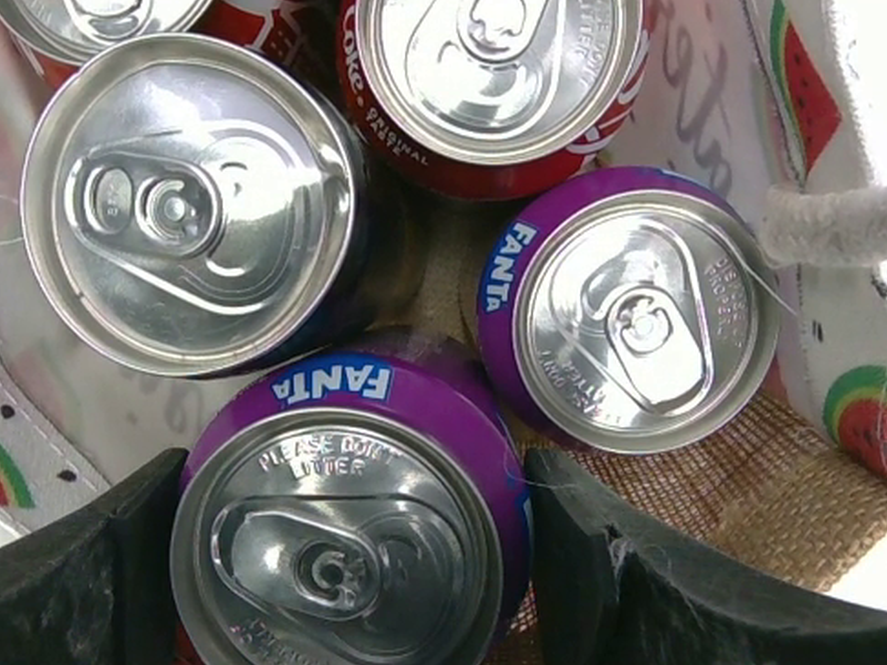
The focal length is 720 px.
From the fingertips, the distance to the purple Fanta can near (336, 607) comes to 2 inches.
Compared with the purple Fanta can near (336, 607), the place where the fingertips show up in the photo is higher.
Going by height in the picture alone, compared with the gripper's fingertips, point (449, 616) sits lower.
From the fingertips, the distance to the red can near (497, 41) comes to 3 inches.
